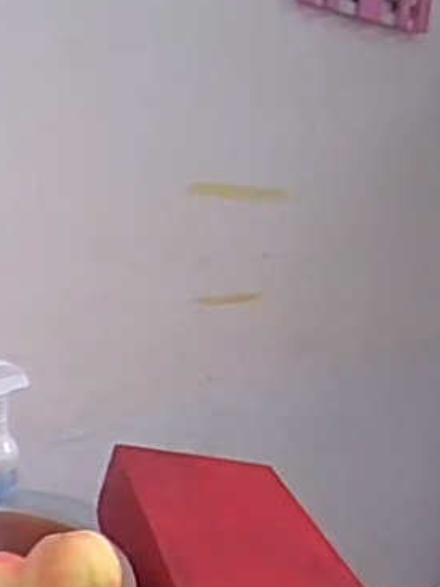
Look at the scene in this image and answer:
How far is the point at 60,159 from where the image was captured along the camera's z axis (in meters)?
1.33

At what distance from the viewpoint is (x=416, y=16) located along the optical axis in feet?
5.05

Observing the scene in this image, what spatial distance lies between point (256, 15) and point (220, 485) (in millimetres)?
809

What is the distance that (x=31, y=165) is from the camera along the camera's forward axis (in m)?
1.33

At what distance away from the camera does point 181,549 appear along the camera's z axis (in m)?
0.79

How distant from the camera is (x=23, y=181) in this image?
132.3 centimetres

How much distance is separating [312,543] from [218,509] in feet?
0.30

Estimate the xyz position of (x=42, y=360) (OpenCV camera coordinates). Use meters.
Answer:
(-0.256, 0.097, 1.294)

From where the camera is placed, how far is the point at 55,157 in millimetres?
1334

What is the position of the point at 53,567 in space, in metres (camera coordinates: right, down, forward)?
(-0.130, 0.214, 0.702)

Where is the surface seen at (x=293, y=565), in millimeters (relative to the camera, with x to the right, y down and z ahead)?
(64, 240, 803)

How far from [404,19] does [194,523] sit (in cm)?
102.3

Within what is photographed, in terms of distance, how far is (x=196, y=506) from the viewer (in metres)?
0.83

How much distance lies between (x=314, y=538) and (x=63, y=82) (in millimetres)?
831

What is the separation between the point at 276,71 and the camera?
4.614 ft

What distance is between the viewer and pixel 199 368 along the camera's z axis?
4.709ft
